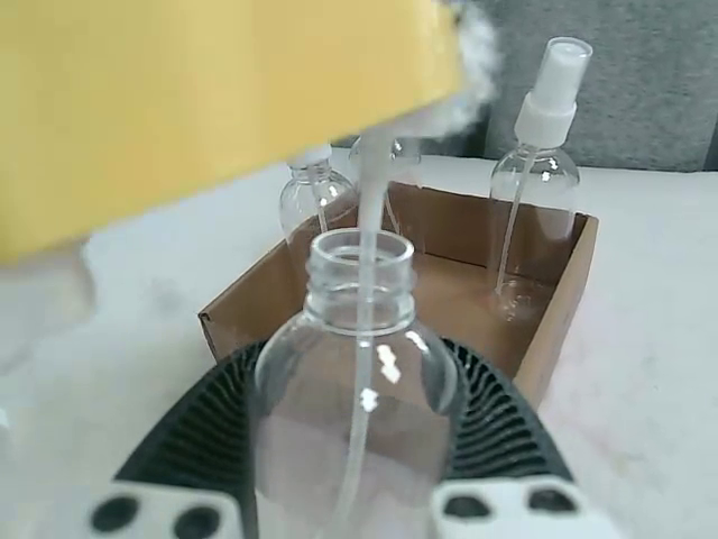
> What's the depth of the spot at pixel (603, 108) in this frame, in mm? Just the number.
399
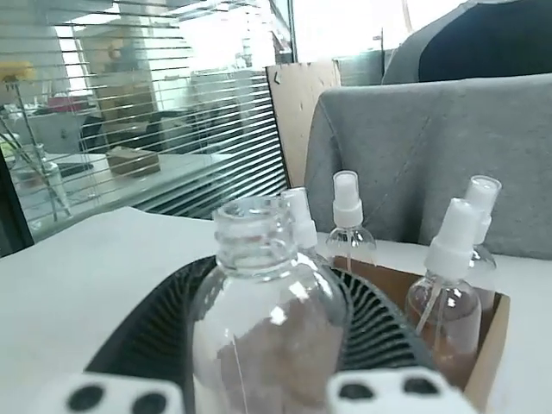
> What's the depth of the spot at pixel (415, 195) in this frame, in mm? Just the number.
485
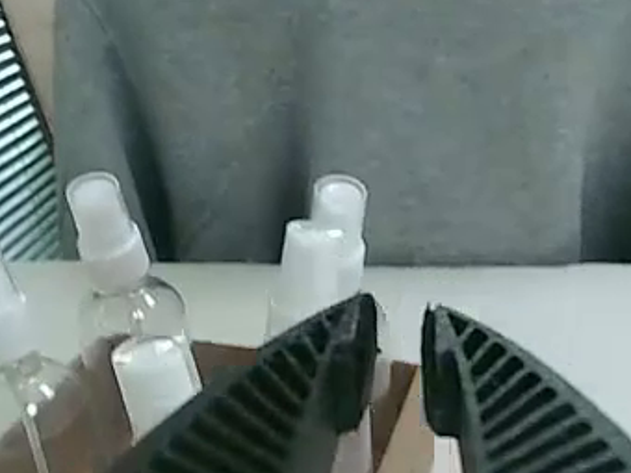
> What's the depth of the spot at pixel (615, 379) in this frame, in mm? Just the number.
419
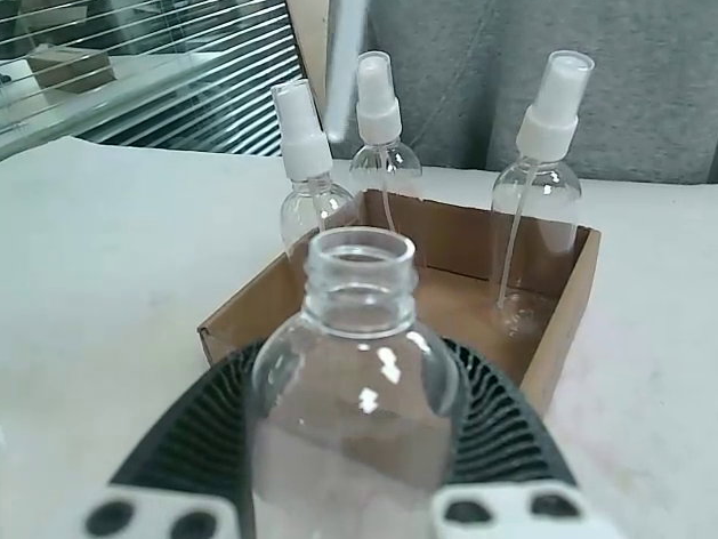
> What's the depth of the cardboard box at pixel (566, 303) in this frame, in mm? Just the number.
242
